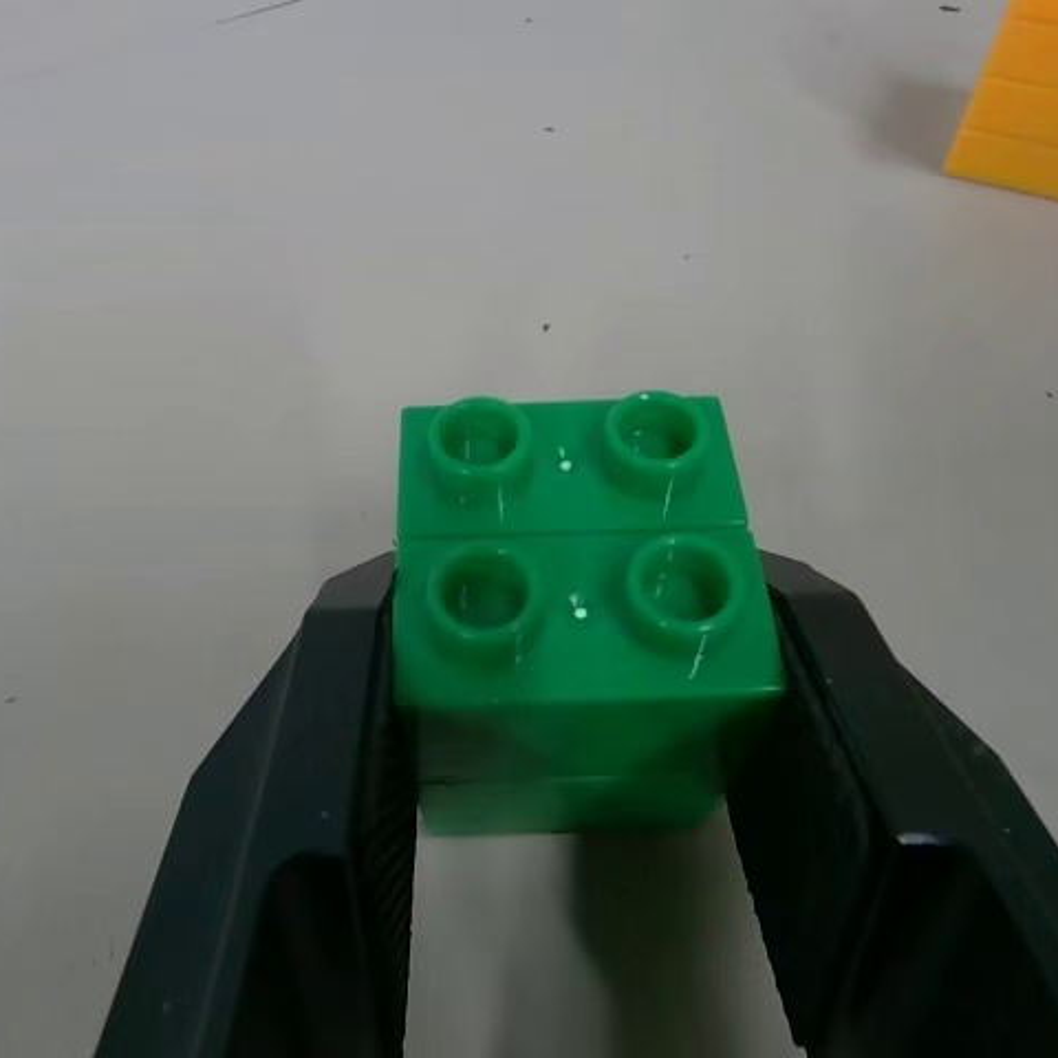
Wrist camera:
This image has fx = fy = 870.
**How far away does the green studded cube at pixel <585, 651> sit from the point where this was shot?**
0.074 m

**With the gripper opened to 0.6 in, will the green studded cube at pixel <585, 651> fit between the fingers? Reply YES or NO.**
NO

